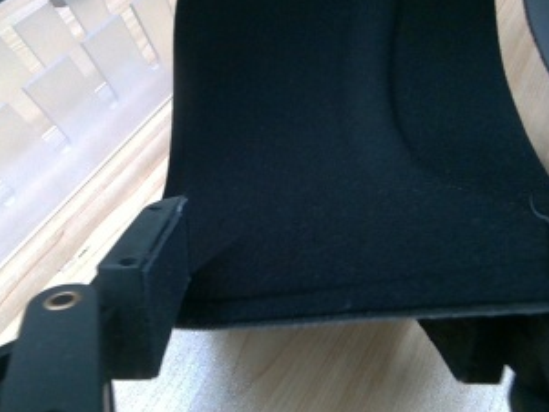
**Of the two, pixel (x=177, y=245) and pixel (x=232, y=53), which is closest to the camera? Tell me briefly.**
It looks like pixel (x=177, y=245) is nearer.

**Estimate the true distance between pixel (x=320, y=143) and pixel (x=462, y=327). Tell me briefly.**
Estimated: 9.1 centimeters.

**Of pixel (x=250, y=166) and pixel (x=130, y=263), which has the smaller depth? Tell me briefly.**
Closer: pixel (x=130, y=263)

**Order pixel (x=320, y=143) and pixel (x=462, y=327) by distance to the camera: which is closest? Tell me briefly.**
Pixel (x=462, y=327) is closer to the camera.

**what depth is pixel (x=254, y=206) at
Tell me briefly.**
Roughly 14.4 centimeters.

